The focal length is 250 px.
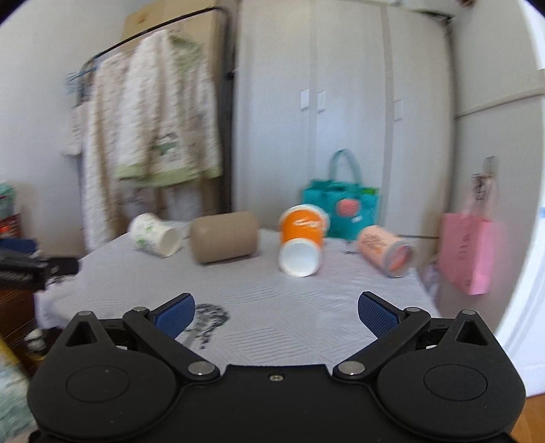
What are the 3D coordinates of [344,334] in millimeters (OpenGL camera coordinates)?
(77, -105, -252)

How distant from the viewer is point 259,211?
46.17 inches

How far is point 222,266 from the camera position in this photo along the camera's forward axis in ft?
1.308

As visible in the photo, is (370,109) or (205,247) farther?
(370,109)

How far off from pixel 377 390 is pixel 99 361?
2.76 inches

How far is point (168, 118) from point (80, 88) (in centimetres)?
88.7

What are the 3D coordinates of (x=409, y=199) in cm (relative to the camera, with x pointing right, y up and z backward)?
(64.1, 17.9, -106.5)

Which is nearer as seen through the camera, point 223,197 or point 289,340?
point 289,340

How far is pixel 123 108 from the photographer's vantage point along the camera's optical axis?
66.9 centimetres

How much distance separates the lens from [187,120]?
0.888 meters

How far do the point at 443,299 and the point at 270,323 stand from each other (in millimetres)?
1061

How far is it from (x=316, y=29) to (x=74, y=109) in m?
1.341

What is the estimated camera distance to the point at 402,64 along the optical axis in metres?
0.858

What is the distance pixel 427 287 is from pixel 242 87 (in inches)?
50.59

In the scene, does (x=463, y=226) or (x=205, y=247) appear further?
(x=463, y=226)

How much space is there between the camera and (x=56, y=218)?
1.047 meters

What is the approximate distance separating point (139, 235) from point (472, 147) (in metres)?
1.219

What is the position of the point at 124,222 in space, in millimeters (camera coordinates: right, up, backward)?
(-963, 102, -1433)

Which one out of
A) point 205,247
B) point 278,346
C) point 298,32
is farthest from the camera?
point 298,32

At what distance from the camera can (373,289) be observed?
1.133 ft

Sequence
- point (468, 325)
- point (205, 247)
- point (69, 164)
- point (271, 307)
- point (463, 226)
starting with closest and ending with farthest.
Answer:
1. point (468, 325)
2. point (271, 307)
3. point (205, 247)
4. point (463, 226)
5. point (69, 164)

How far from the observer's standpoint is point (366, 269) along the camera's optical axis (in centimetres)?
40.6

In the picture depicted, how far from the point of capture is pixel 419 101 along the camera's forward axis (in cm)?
90.7
